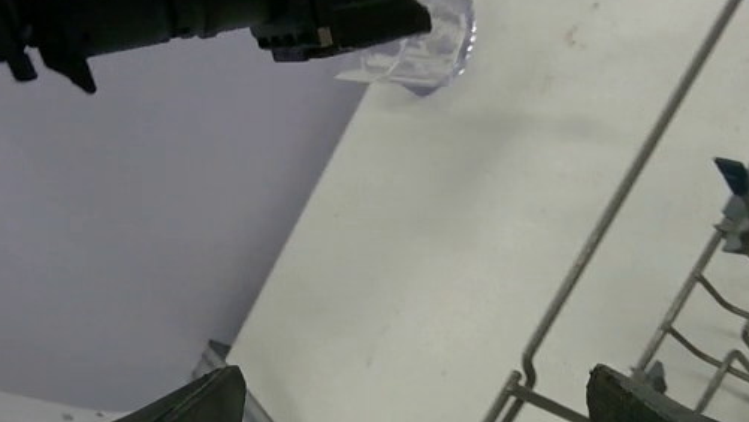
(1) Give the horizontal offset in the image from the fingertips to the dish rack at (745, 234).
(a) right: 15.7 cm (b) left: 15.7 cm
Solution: (a) right: 15.7 cm
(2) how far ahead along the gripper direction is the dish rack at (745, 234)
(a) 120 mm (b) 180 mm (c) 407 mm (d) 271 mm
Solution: (a) 120 mm
